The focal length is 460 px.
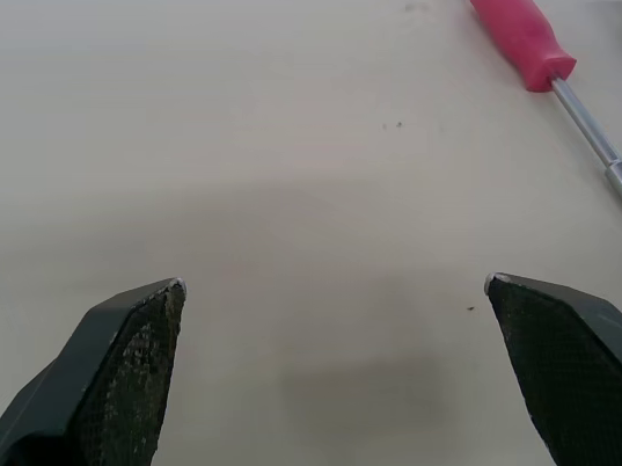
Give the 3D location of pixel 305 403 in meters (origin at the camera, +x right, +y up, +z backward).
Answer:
(-0.001, -0.042, -0.109)

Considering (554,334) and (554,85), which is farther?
(554,85)

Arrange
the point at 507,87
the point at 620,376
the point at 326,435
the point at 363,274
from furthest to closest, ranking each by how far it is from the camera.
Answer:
the point at 507,87 → the point at 363,274 → the point at 326,435 → the point at 620,376

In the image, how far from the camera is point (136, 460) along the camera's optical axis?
0.227 feet

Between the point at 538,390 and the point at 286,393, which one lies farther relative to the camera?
the point at 286,393

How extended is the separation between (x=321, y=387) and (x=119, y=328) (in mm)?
60

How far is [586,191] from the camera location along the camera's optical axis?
0.541ft

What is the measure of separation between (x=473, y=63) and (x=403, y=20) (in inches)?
1.56

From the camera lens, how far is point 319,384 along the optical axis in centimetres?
11.3

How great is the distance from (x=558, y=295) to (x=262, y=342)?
0.069m

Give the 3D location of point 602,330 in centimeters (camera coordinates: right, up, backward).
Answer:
(4.4, -1.5, -6.9)

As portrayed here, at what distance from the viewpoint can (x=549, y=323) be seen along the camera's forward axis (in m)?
0.080

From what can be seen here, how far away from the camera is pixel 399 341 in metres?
0.119

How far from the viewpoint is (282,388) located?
0.110m

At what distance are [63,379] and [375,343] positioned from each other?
0.079m

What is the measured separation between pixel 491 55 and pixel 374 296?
5.72 inches

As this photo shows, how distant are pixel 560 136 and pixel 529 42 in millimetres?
51

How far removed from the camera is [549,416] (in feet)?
0.262

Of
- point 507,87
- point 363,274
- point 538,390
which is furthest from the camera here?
point 507,87

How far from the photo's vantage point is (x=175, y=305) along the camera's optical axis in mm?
96

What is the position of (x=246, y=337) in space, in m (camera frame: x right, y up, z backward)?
(-0.017, -0.027, -0.116)

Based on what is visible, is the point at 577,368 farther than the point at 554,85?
No

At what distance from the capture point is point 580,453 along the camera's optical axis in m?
0.071
